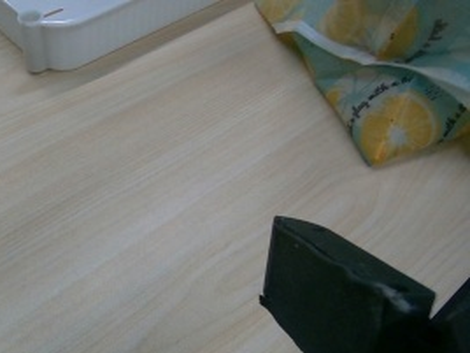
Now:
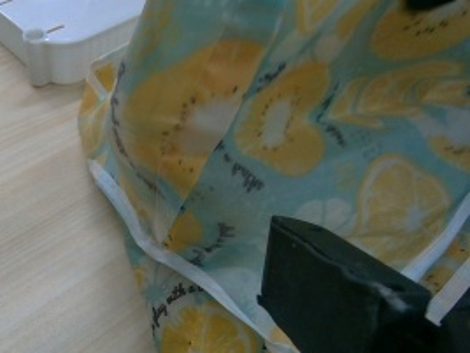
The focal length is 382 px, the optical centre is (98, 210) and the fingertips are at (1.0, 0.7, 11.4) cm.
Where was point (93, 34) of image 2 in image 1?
[93, 16]
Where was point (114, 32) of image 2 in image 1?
[115, 14]
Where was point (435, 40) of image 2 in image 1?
out of view
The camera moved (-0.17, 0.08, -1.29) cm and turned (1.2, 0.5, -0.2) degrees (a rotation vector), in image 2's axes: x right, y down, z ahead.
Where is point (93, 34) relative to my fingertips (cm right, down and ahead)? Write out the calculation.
Match in image 1: (93, 16)
Lens distortion: small
With the camera's turn undone = (93, 16) rotated by (-1.2, -0.5, 0.2) degrees = (90, 26)
Parallax in y = 26 - 34 = -8 px, too small to triangulate
Depth ≈ 25.3 cm
Right of the camera = (x - centre x) * depth / focal length = (93 - 98) * 25.3 / 382 = -0.3 cm
Down from the camera = (y - centre y) * depth / focal length = (34 - 210) * 25.3 / 382 = -11.7 cm
From the fingertips = (right, down, depth) - fingertips = (-0.3, -11.7, 25.3) - (1.0, 0.7, 11.4) = (-1.3, -12.4, 13.9) cm
Between the fingers? no
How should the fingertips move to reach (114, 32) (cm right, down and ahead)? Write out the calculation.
Match in image 1: (115, 14)
Lens distortion: small
With the camera's turn undone = (115, 14) rotated by (-1.2, -0.5, 0.2) degrees = (112, 24)
Parallax in y = 24 - 32 = -8 px, too small to triangulate
Depth ≈ 26.4 cm
Right of the camera = (x - centre x) * depth / focal length = (114 - 98) * 26.4 / 382 = 1.1 cm
Down from the camera = (y - centre y) * depth / focal length = (32 - 210) * 26.4 / 382 = -12.3 cm
From the fingertips = (right, down, depth) - fingertips = (1.1, -12.3, 26.4) - (1.0, 0.7, 11.4) = (0.1, -13.0, 15.0) cm
Between the fingers? no
